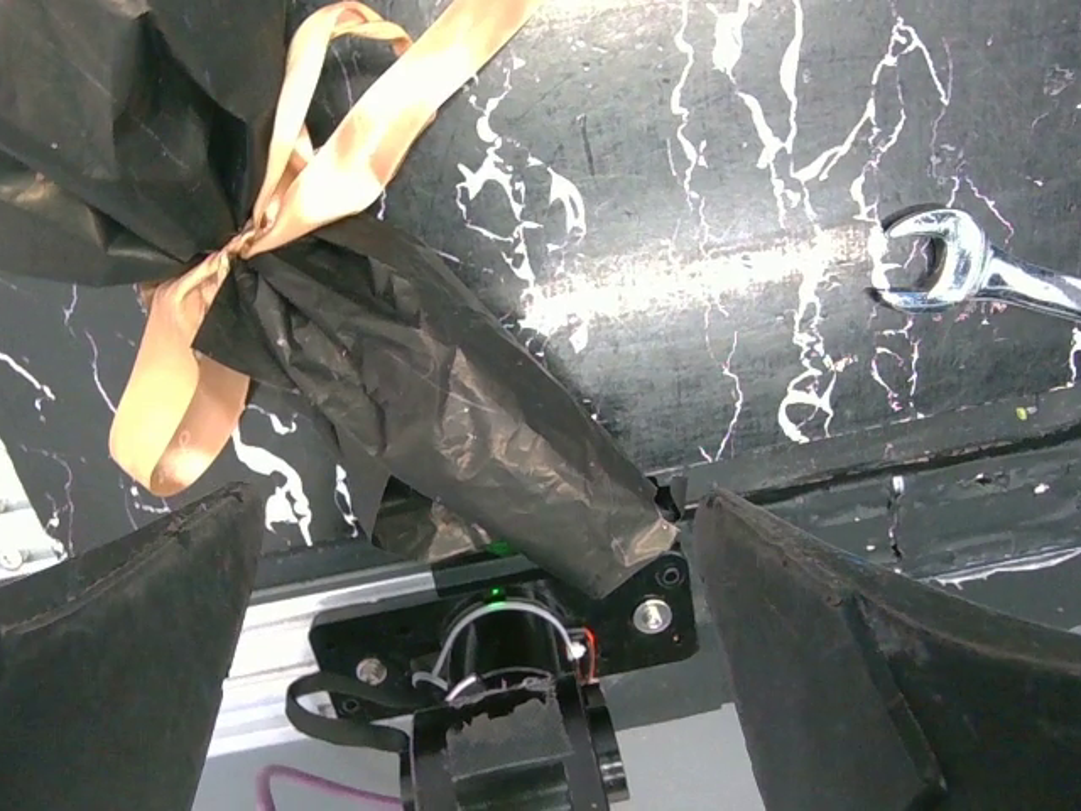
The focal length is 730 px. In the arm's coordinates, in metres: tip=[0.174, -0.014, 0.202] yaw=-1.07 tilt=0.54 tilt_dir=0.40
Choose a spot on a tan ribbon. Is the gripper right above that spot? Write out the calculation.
Tan ribbon: pixel (184, 397)
Going straight down, the gripper lands at: (460, 362)
Gap right in the image ≈ -0.113 m
Gap up in the image ≈ -0.029 m
Image right, in the arm's axes = (cos(yaw), sin(yaw)) = (cos(-1.07), sin(-1.07)) = (0.480, -0.877)
Image up, in the arm's axes = (-sin(yaw), cos(yaw)) = (0.877, 0.480)
Move = gap right × image right + gap up × image up = -0.113 × (0.480, -0.877) + (-0.029) × (0.877, 0.480) = (-0.080, 0.085) m
New position = tip + move = (0.174, -0.014) + (-0.080, 0.085) = (0.094, 0.071) m
Distance to move = √((-0.080)² + 0.085²) = 0.117 m
Lined up (within 0.02 m)? 0.117 ≥ 0.02, so no
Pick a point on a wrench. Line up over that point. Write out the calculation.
Wrench: pixel (975, 274)
Going straight down, the gripper lands at: (460, 362)
Gap right in the image ≈ 0.234 m
Gap up in the image ≈ 0.017 m
Image right, in the arm's axes = (cos(yaw), sin(yaw)) = (cos(-1.07), sin(-1.07)) = (0.480, -0.877)
Image up, in the arm's axes = (-sin(yaw), cos(yaw)) = (0.877, 0.480)
Move = gap right × image right + gap up × image up = 0.234 × (0.480, -0.877) + 0.017 × (0.877, 0.480) = (0.127, -0.197) m
New position = tip + move = (0.174, -0.014) + (0.127, -0.197) = (0.301, -0.211) m
Distance to move = √(0.127² + (-0.197)²) = 0.234 m
Lined up to begin with (within 0.02 m)? 0.234 ≥ 0.02, so no
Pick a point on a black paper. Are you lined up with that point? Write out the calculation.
Black paper: pixel (24, 136)
Going straight down, the gripper lands at: (460, 362)
Gap right in the image ≈ -0.116 m
Gap up in the image ≈ 0.071 m
Image right, in the arm's axes = (cos(yaw), sin(yaw)) = (cos(-1.07), sin(-1.07)) = (0.480, -0.877)
Image up, in the arm's axes = (-sin(yaw), cos(yaw)) = (0.877, 0.480)
Move = gap right × image right + gap up × image up = -0.116 × (0.480, -0.877) + 0.071 × (0.877, 0.480) = (0.007, 0.136) m
New position = tip + move = (0.174, -0.014) + (0.007, 0.136) = (0.181, 0.122) m
Distance to move = √(0.007² + 0.136²) = 0.136 m
Lined up (within 0.02 m)? 0.136 ≥ 0.02, so no
